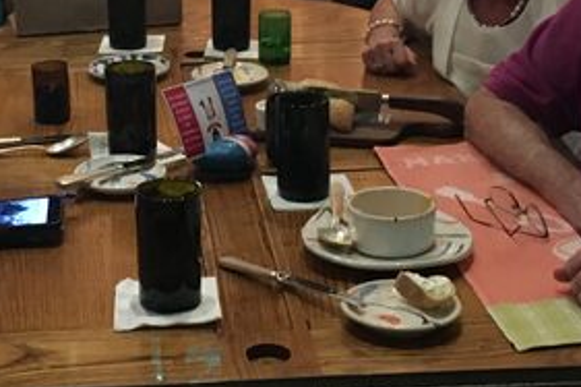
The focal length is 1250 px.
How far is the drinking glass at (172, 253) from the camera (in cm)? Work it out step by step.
Edges: (166, 176), (172, 314)
Physical size: about 14.3 cm
Apparent size = sqrt((172 - 166)^2 + (314 - 176)^2) = 138 px
Distance from the camera = focal length * physical size / apparent size = 1250 * 14.3 / 138 = 129.5 cm
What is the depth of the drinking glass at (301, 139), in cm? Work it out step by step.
Edges: (298, 88), (298, 203)
Physical size: about 14.4 cm
Apparent size = 203 - 88 = 115 px
Distance from the camera = focal length * physical size / apparent size = 1250 * 14.4 / 115 = 156.5 cm
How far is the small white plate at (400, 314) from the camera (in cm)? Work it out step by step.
Edges: (341, 294), (454, 325)
Physical size: about 11.9 cm
Apparent size = sqrt((454 - 341)^2 + (325 - 294)^2) = 117 px
Distance from the camera = focal length * physical size / apparent size = 1250 * 11.9 / 117 = 127.1 cm
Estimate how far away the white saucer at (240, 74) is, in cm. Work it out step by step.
Edges: (190, 76), (269, 76)
Physical size: about 13.2 cm
Apparent size = 269 - 190 = 79 px
Distance from the camera = focal length * physical size / apparent size = 1250 * 13.2 / 79 = 208.9 cm
